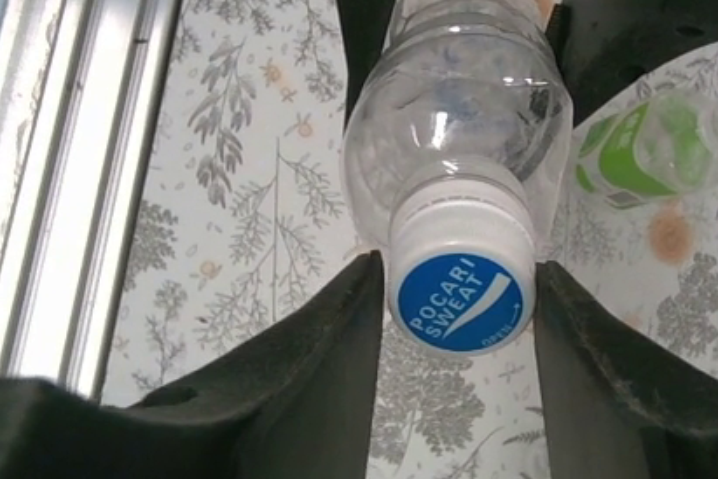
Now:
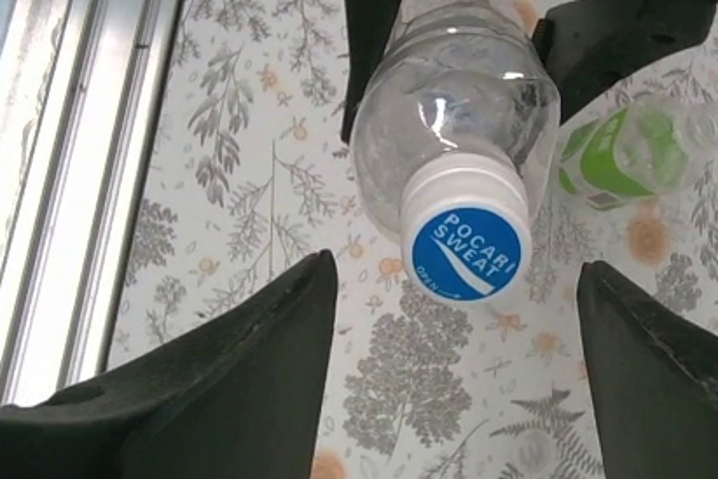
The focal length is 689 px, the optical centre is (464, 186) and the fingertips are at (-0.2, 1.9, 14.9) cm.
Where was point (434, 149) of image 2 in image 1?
[427, 171]
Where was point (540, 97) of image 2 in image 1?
[550, 105]
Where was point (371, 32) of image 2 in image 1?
[366, 30]
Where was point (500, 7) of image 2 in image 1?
out of view
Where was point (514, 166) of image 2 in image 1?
[519, 184]
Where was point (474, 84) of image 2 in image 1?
[475, 94]
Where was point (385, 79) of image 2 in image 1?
[378, 86]
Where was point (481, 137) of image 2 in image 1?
[482, 153]
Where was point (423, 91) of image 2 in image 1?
[417, 104]
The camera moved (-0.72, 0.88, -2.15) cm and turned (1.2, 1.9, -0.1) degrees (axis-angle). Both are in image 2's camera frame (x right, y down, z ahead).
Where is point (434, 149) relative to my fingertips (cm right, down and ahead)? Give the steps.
Same point in image 1: (427, 171)
Lens distortion: small
With the camera's turn undone = (427, 171) rotated by (-1.2, -1.9, 0.1) degrees = (404, 185)
Parallax in y = 185 − 149 = 36 px
Pixels from centre = 185 − 186 = -1 px
Depth = (focal length × move down − pixels from centre × move ahead) / parallax = (689 × 0.88 − (-1) × (-2.15)) / 36 = (606.32 − 2.15) / 36 = 604.17 / 36 = 16.8 cm
Right of the camera = (x − centre x) × depth / focal length = (434 − 464) × 16.8 / 689 = -0.7 cm
Down from the camera = (y − centre y) × depth / focal length = (149 − 186) × 16.8 / 689 = -0.9 cm
Offset = (right, down, depth) − fingertips = (-0.7, -0.9, 16.8) − (-0.2, 1.9, 14.9) = (-0.5, -2.8, 1.9) cm
If I closed now, would that point be between the fingertips? no
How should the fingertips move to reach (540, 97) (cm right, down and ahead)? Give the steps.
Same point in image 1: (550, 105)
Lens distortion: small
With the camera's turn undone = (550, 105) rotated by (-1.2, -1.9, 0.1) degrees = (527, 120)
Parallax in y = 120 − 97 = 23 px
Pixels from centre = 120 − 186 = -66 px
Depth = (focal length × move down − pixels from centre × move ahead) / parallax = (689 × 0.88 − (-66) × (-2.15)) / 23 = (606.32 − 141.9) / 23 = 464.42 / 23 = 20.2 cm
Right of the camera = (x − centre x) × depth / focal length = (540 − 464) × 20.2 / 689 = 2.2 cm
Down from the camera = (y − centre y) × depth / focal length = (97 − 186) × 20.2 / 689 = -2.6 cm
Offset = (right, down, depth) − fingertips = (2.2, -2.6, 20.2) − (-0.2, 1.9, 14.9) = (2.4, -4.5, 5.3) cm
If I closed now, would that point be between the fingertips? no
